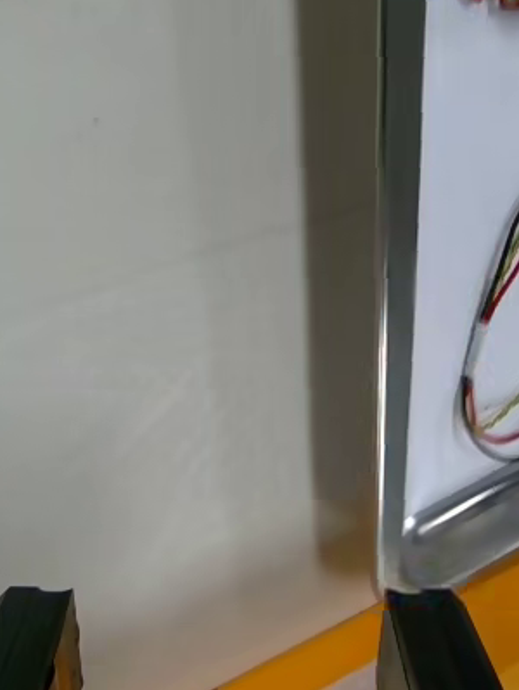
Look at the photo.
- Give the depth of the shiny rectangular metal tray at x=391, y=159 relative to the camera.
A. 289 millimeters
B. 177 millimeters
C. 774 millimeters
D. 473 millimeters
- B.
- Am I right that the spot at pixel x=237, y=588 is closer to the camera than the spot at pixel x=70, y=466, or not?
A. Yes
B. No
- B.
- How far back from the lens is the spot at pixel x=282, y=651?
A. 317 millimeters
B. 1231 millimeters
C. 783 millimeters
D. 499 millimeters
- A.
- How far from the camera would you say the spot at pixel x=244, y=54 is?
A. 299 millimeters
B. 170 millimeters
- B.
